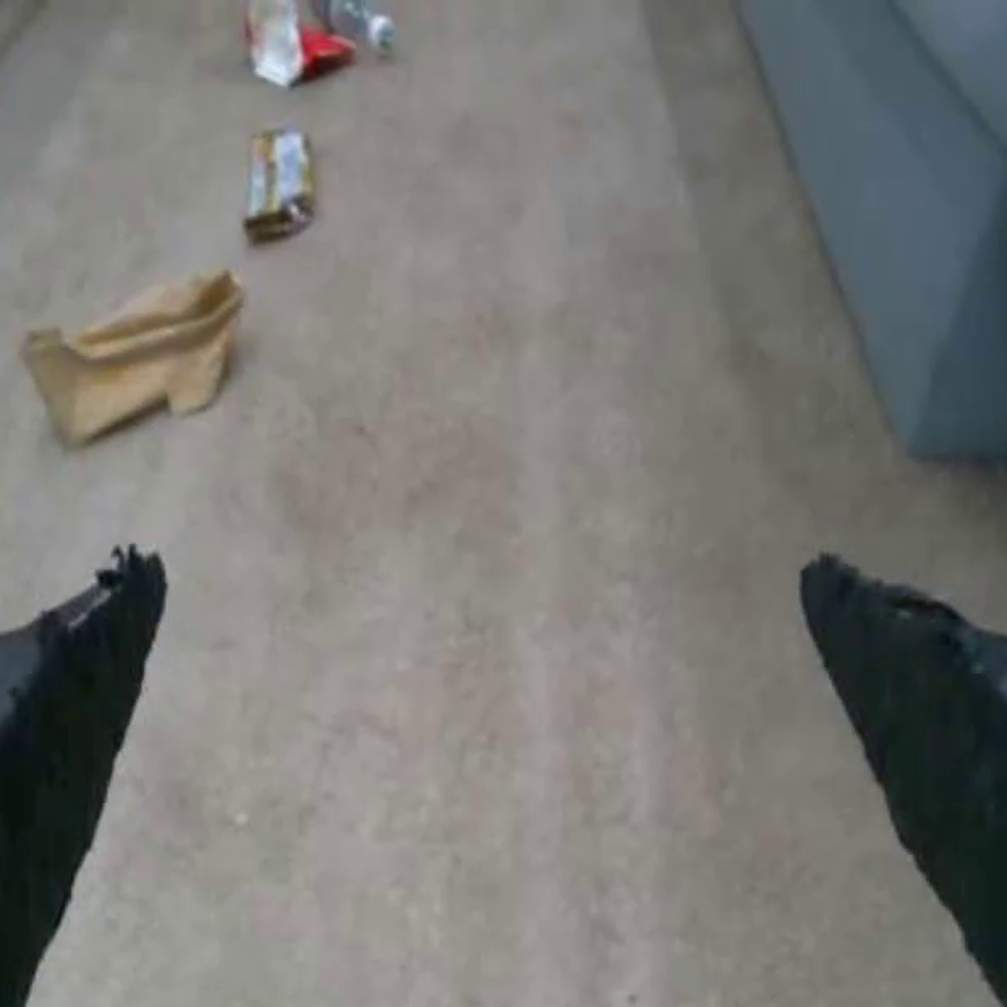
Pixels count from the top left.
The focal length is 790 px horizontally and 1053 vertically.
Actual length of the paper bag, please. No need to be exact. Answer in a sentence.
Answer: In real life, the paper bag is about 17 cm long.
